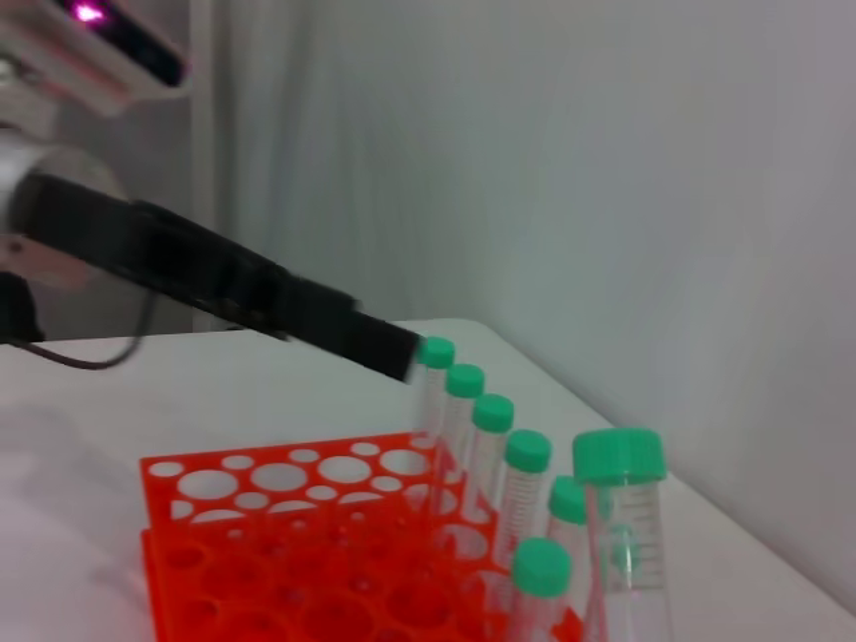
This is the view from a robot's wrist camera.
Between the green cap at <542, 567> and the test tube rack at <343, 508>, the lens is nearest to the green cap.
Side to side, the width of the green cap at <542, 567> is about 0.020 meters.
